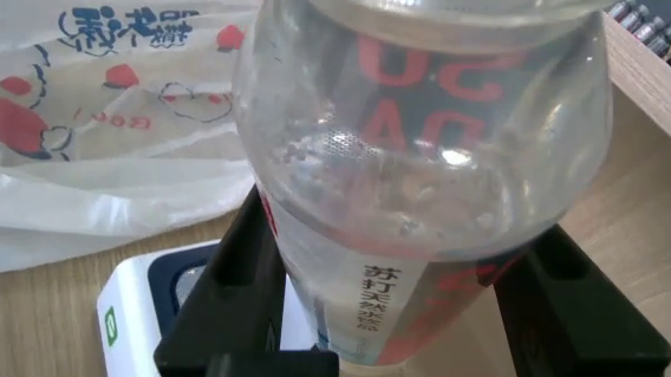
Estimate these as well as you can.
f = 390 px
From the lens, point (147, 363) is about 18.4 centimeters away.
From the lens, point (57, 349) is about 21.6 centimeters away.
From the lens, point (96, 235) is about 22.8 centimeters away.
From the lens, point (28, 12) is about 26.3 centimeters away.
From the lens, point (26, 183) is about 21.0 centimeters away.
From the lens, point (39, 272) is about 23.5 centimeters away.
